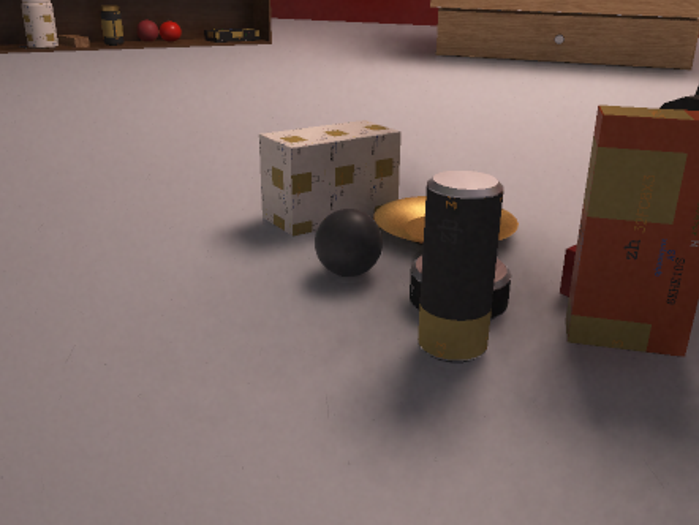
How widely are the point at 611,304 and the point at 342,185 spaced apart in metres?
0.331

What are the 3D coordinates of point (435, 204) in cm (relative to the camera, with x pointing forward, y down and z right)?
(45.9, -3.9, 5.9)

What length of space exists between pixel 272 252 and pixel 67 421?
29.3 cm

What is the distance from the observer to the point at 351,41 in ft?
8.193

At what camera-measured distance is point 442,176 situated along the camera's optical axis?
474 millimetres

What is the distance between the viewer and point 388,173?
0.772 metres

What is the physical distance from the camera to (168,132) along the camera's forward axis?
1156mm

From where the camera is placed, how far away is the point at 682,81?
5.768 feet

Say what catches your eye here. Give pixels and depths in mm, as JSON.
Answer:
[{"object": "box", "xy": [647, 226], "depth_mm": 479}, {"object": "ball", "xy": [348, 242], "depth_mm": 598}, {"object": "can", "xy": [459, 264], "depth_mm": 465}]

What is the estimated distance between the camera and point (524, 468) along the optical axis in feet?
1.303

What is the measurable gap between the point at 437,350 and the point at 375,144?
0.318 m

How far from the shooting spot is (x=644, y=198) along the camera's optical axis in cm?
47.1

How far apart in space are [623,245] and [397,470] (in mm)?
235

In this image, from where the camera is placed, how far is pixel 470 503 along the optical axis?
372mm

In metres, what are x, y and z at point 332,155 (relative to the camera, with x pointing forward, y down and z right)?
(0.720, -0.113, -0.017)
